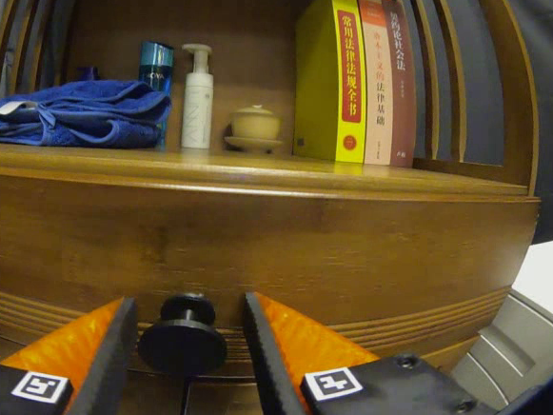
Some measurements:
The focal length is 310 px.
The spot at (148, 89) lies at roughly 31 centimetres from the camera.
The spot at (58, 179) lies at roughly 12 centimetres from the camera.
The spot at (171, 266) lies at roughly 14 centimetres from the camera.
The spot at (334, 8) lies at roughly 33 centimetres from the camera.
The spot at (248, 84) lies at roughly 48 centimetres from the camera.
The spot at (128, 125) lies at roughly 24 centimetres from the camera.
